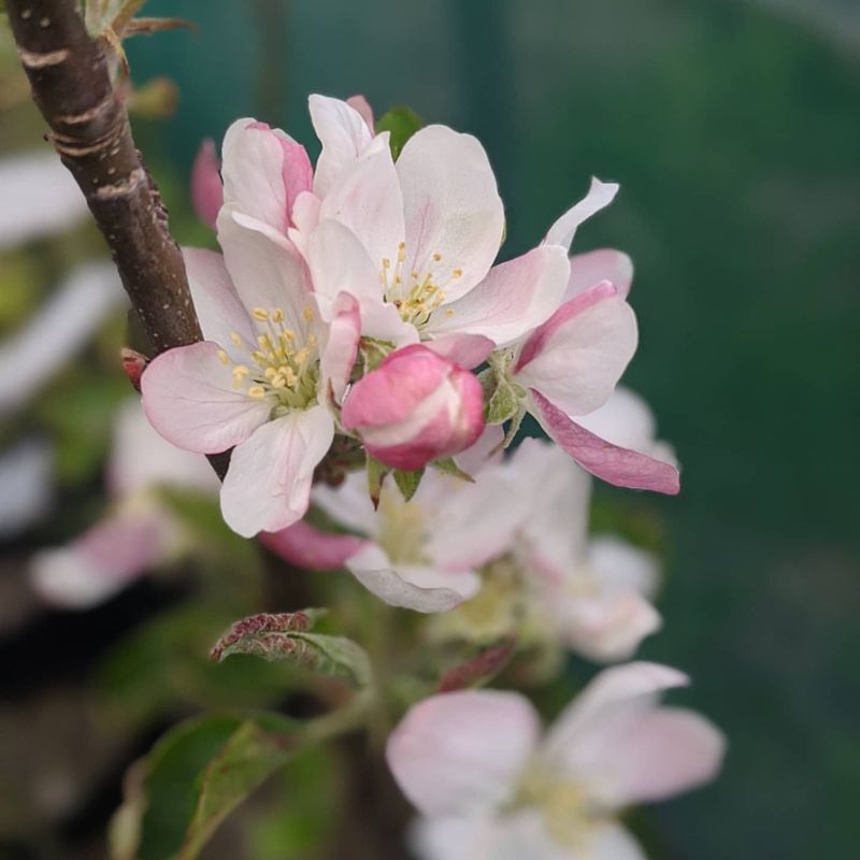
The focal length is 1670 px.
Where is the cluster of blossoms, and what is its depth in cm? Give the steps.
Location: (384, 315)
Edge pixels: (199, 315), (633, 319)
Apparent size = sqrt((633 - 199)^2 + (319 - 315)^2) = 434 px
Real size ≈ 4.6 cm
Depth = focal length * real size / apparent size = 1670 * 4.6 / 434 = 17.7 cm
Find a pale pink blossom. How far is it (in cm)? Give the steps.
Location: (258, 342)
Edge pixels: (255, 532), (261, 126)
Apparent size = sqrt((261 - 255)^2 + (532 - 126)^2) = 406 px
Real size ≈ 4.4 cm
Depth = focal length * real size / apparent size = 1670 * 4.4 / 406 = 18.1 cm
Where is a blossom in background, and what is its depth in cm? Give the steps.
Location: (421, 535)
Edge pixels: (269, 544), (512, 538)
Apparent size = sqrt((512 - 269)^2 + (544 - 538)^2) = 243 px
Real size ≈ 3.3 cm
Depth = focal length * real size / apparent size = 1670 * 3.3 / 243 = 22.7 cm
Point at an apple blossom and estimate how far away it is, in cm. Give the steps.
Location: (578, 360)
Edge pixels: (587, 470), (593, 180)
Apparent size = sqrt((593 - 587)^2 + (470 - 180)^2) = 290 px
Real size ≈ 3.1 cm
Depth = focal length * real size / apparent size = 1670 * 3.1 / 290 = 17.9 cm
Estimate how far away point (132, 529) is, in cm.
34.0
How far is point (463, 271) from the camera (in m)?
0.19
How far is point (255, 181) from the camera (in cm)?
17.3
